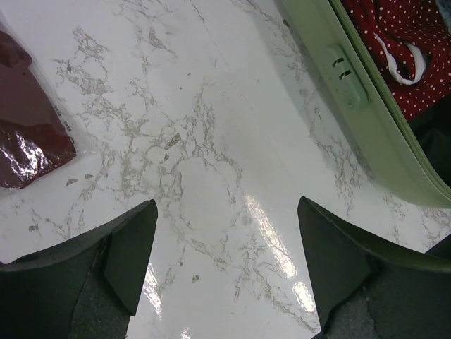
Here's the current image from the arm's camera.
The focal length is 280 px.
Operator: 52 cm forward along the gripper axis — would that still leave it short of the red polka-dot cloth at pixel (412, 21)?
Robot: no
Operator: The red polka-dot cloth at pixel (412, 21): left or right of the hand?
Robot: right
